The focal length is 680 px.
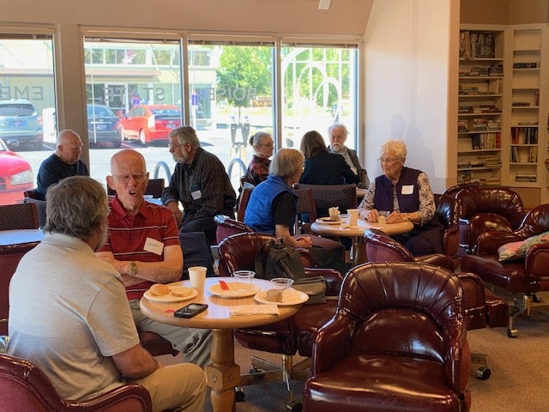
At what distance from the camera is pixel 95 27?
7410 mm

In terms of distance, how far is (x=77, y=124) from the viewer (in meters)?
7.49

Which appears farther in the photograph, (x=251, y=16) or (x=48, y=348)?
(x=251, y=16)

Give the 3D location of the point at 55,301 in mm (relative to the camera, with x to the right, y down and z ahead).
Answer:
(-760, 332, 2373)

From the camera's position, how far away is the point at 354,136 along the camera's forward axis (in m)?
9.20

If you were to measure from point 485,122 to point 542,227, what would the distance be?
4.41 metres

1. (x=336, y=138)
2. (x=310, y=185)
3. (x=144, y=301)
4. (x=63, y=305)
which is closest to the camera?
(x=63, y=305)

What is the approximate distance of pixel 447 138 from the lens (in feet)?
24.2

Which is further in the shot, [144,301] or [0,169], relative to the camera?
[0,169]

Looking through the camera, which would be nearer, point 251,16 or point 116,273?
point 116,273

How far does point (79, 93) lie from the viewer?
294 inches

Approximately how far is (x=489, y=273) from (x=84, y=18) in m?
4.91

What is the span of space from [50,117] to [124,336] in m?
5.53

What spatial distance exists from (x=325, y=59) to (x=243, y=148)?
5.23ft

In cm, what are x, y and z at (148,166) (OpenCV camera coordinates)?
(-150, -47, 818)

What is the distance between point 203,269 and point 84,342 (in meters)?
0.99

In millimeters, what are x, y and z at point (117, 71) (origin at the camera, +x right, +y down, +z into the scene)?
(-1780, -1518, 7734)

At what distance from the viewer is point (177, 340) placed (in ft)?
11.5

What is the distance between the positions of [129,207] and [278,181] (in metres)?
1.44

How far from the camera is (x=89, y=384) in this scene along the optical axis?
245cm

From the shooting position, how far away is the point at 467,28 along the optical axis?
30.2ft

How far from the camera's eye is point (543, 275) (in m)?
4.98

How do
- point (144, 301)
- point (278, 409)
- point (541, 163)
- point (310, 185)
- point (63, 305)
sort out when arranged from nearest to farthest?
point (63, 305), point (144, 301), point (278, 409), point (310, 185), point (541, 163)
